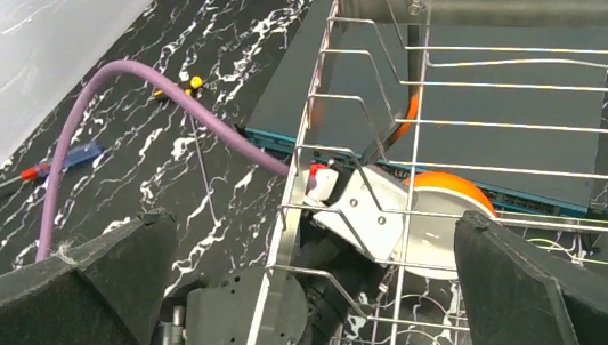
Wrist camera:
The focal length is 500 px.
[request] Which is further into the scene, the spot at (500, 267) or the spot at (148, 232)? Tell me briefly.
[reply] I think the spot at (148, 232).
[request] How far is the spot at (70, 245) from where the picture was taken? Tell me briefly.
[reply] Roughly 0.694 m.
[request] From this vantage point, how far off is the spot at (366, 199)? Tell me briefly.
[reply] Its depth is about 0.301 m.
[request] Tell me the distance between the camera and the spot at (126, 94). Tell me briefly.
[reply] 0.828 m from the camera.
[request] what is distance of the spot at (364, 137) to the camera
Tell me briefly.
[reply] Approximately 0.642 m.
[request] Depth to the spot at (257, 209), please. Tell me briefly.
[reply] That's 0.669 m.
